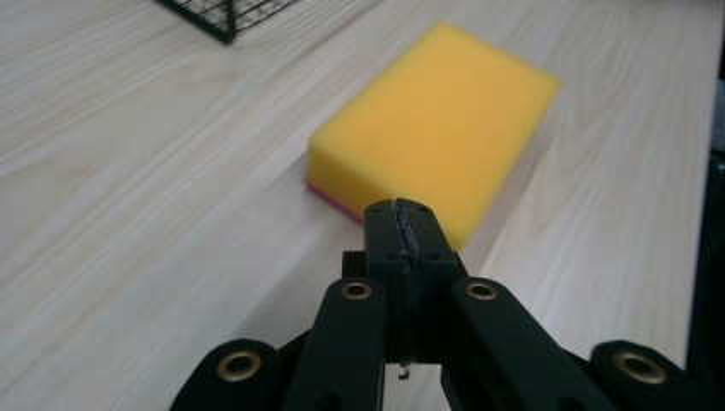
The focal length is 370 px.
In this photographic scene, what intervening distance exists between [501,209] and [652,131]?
12.4 centimetres

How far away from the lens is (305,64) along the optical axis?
0.205 m

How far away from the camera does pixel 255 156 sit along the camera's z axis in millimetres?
169

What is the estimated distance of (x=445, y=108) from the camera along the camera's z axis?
0.523ft

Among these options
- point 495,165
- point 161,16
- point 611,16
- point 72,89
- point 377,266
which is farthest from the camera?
point 611,16

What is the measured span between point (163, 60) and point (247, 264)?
4.89 inches

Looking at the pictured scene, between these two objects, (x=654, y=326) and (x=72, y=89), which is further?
(x=72, y=89)

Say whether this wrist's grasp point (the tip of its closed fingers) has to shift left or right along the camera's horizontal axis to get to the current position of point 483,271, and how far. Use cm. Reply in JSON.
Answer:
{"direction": "right", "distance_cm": 4.1}

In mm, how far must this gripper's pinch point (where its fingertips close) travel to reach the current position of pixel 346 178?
39

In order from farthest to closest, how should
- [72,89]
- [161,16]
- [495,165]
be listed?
1. [161,16]
2. [72,89]
3. [495,165]

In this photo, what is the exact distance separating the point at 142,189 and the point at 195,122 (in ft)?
0.134

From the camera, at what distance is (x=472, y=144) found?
0.499ft

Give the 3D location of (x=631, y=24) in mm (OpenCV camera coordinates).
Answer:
(203, -136, 277)

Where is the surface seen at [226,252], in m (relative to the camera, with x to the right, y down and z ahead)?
(-0.053, 0.018, 0.145)

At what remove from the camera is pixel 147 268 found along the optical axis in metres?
0.137

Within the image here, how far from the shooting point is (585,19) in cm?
27.2

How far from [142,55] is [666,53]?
339 mm

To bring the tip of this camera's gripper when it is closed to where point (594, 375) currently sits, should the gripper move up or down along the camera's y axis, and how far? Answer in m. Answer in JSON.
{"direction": "down", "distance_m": 0.018}

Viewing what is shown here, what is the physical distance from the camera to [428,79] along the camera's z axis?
0.549ft

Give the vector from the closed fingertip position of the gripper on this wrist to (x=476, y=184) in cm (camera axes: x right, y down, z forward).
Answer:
(3.4, -1.6, 2.9)

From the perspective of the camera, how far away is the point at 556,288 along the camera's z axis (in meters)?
0.156

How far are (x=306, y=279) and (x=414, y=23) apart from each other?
0.603 ft

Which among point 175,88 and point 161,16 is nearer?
point 175,88

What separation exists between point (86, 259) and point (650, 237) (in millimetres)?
244

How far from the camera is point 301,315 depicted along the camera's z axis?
0.136m

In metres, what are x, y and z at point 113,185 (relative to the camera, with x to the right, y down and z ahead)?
(-0.103, -0.008, 0.152)
